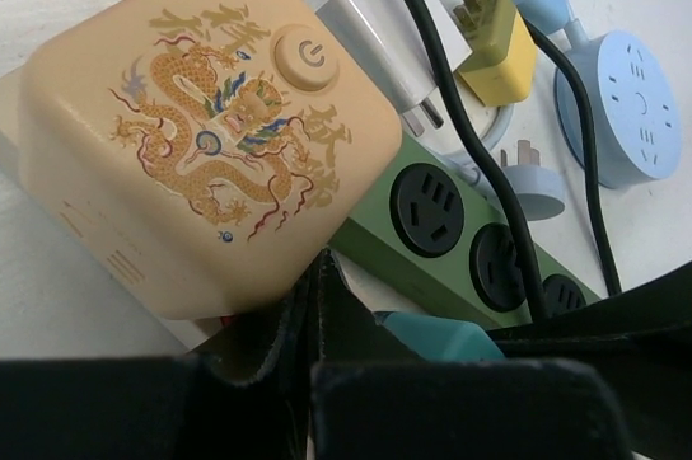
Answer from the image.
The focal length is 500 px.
From where this photo was taken, how far away is the cream block at (193, 128) in cm? 8
The cream block at (193, 128): how wide in cm? 7
